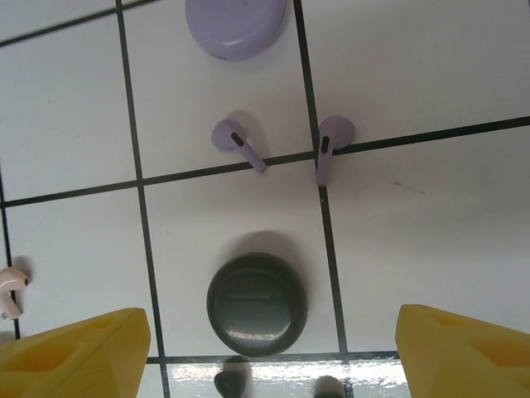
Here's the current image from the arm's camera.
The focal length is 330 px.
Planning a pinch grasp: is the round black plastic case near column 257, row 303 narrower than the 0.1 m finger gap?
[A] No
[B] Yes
B
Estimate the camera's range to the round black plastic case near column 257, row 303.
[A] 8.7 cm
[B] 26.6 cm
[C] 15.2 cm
C
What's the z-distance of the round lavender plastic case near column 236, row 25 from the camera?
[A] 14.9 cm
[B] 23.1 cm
A
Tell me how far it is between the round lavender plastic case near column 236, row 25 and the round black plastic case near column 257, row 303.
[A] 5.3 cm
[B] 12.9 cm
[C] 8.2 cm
B
